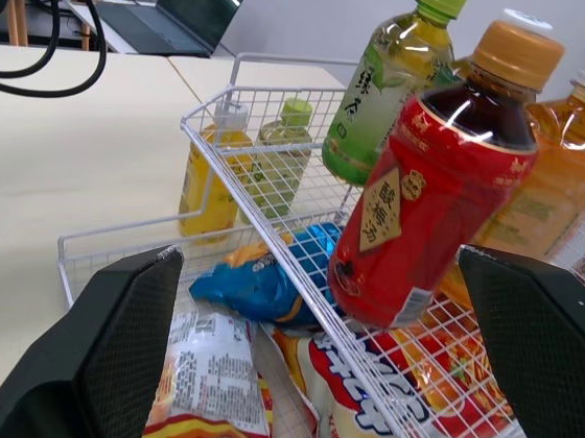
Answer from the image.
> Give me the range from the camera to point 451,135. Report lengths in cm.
Its depth is about 15.5 cm.
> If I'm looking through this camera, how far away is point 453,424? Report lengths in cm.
That's 26.8 cm.
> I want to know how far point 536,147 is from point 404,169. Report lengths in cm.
They're about 5.3 cm apart.
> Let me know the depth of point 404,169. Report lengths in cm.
Estimated at 17.3 cm.
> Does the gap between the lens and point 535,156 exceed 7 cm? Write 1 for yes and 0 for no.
1
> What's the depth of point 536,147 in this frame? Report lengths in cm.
About 16.4 cm from the camera.
